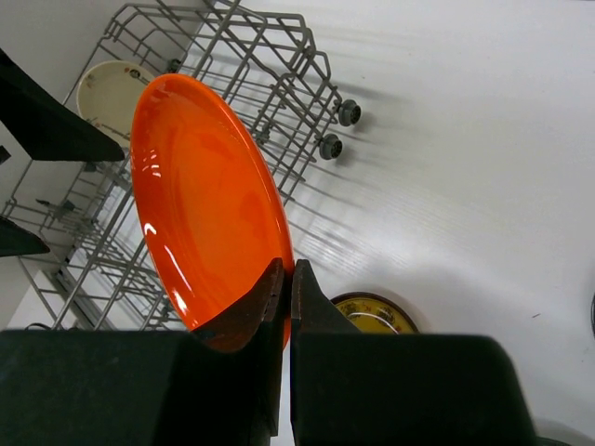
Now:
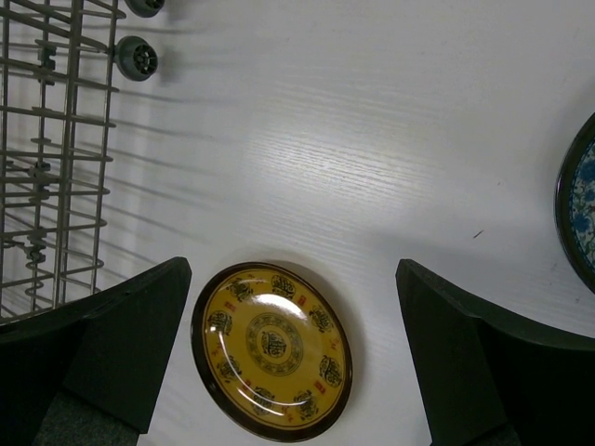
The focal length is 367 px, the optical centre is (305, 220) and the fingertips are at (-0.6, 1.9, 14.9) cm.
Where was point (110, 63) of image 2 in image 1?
[315, 145]
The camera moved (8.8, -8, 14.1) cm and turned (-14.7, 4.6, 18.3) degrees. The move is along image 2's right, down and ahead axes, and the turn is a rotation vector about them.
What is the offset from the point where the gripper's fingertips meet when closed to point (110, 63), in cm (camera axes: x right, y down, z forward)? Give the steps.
In image 1: (315, 145)
Lens distortion: small
Without the rotation = (315, 145) rotated by (14.7, -4.6, -18.3) degrees = (243, 46)
Parallax in x = 243 - 110 = 133 px
Pixels from centre = 243 - 305 = -62 px
Depth = (focal length * move right - pixels from centre * move ahead) / parallax = (367 * 8.8 - (-62) * 14.1) / 133 = (3229.6 - (-874.2)) / 133 = 4103.8 / 133 = 30.9 cm
Right of the camera ~ -16.8 cm
Down from the camera ~ -13.4 cm
Offset = (right, down, depth) - fingertips = (-16.8, -13.4, 30.9) - (-0.6, 1.9, 14.9) = (-16.2, -15.3, 16.0) cm
Between the fingers? no
